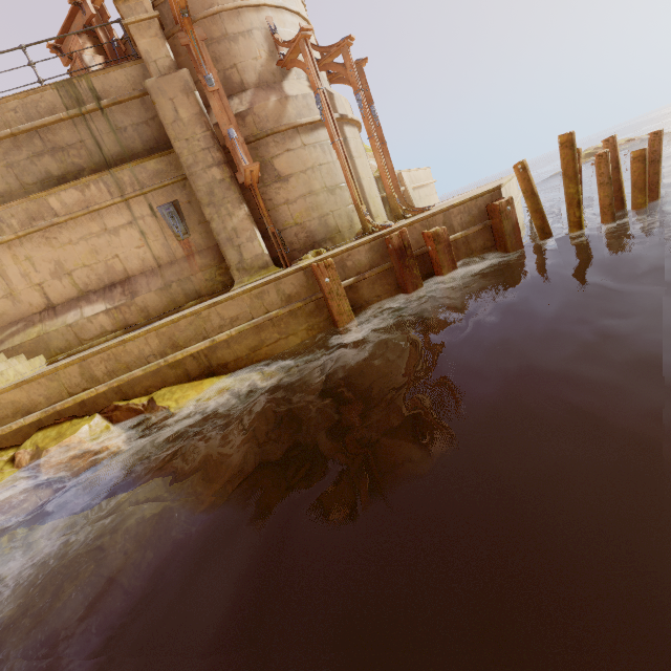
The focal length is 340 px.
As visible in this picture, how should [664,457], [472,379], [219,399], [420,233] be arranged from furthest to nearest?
[420,233]
[219,399]
[472,379]
[664,457]

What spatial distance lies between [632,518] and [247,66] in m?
11.2

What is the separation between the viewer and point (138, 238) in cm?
872

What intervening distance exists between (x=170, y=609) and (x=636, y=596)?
11.9 ft

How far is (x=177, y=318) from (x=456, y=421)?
17.8 feet

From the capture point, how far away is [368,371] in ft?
22.7

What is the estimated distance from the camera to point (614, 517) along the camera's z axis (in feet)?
8.54

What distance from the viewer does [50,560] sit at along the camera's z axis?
3.84 metres

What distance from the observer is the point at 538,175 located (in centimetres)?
5047

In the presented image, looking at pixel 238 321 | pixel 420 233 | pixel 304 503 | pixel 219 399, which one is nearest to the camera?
pixel 304 503

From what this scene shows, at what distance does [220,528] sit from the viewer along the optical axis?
12.0ft

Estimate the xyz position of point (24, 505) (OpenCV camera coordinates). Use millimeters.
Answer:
(-5371, 2944, 5797)

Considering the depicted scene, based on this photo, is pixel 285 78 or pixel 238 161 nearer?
pixel 238 161

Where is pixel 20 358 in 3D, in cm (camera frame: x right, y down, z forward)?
(-759, 54, 809)

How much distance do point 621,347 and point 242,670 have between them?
553cm

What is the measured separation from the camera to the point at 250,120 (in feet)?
28.0

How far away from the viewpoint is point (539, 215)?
7773mm

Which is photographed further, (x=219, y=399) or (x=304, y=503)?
(x=219, y=399)

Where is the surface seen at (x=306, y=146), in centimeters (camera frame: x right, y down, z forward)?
(-77, -508, 900)

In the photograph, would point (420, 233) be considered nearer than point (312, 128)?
Yes

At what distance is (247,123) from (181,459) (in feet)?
26.5

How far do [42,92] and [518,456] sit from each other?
12035 mm

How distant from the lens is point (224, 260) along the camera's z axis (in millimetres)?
8953
